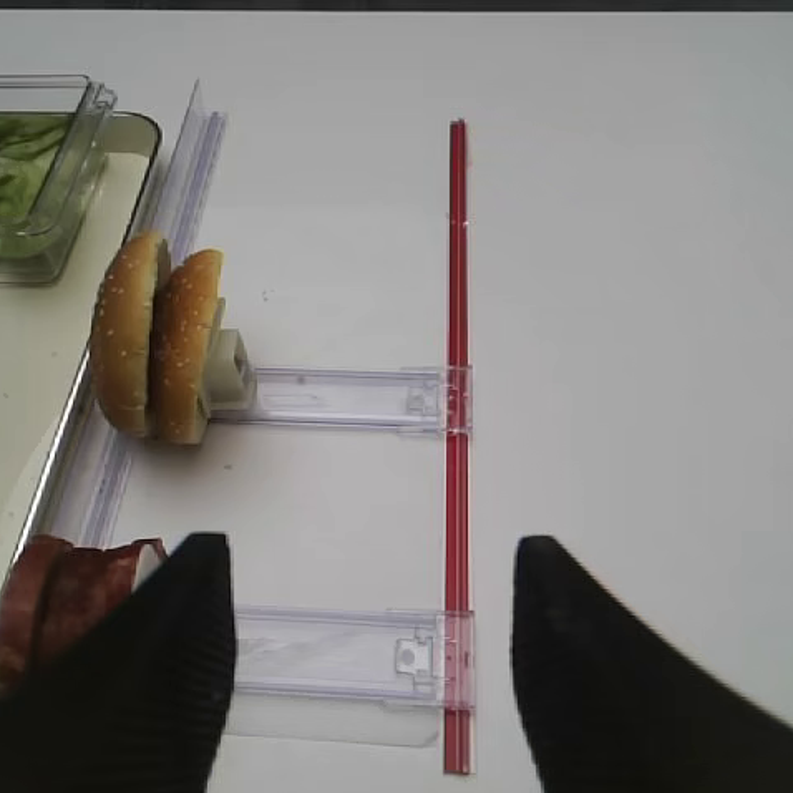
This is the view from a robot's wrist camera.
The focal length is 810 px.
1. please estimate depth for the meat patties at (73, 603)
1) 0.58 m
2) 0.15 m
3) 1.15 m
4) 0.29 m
4)
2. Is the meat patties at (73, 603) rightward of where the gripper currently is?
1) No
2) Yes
1)
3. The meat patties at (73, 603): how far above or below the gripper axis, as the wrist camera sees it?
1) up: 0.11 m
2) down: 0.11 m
2)
